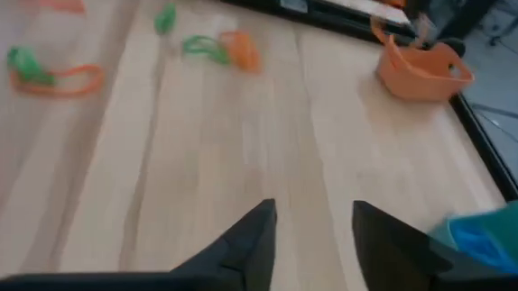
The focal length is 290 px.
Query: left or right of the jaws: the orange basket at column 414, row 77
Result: Right
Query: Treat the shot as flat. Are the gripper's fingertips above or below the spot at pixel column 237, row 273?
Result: Above
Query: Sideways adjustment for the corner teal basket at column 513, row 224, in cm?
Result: Right: 26.3 centimetres
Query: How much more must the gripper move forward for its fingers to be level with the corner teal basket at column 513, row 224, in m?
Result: Roughly 0.208 metres
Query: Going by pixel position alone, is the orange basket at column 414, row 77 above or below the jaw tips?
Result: Above
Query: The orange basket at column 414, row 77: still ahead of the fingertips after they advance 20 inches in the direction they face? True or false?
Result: False
